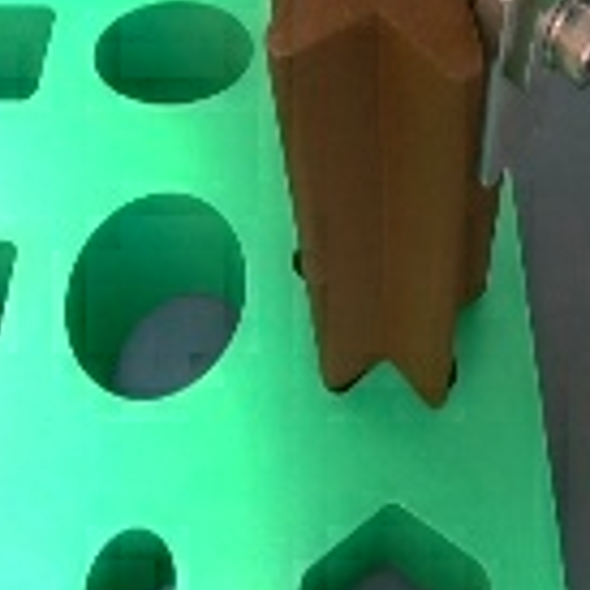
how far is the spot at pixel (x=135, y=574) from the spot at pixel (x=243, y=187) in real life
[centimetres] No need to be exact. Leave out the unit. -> 9
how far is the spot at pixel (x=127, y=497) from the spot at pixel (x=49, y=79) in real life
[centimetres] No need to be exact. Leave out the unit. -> 11
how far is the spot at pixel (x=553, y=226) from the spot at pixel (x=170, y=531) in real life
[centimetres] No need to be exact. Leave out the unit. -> 17
